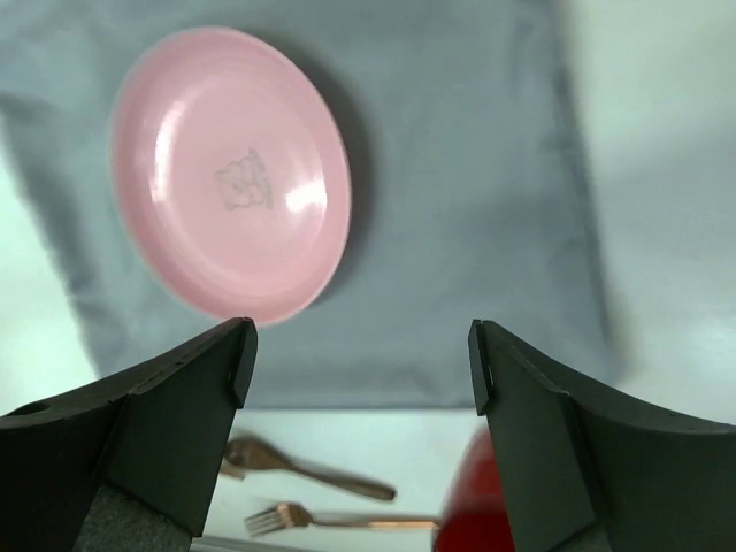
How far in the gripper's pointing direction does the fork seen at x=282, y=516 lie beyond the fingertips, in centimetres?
1.3 centimetres
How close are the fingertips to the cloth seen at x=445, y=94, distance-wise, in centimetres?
17.6 centimetres
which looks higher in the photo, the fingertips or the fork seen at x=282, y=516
The fingertips
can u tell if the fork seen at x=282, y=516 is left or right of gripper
Left
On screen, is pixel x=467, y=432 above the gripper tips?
No
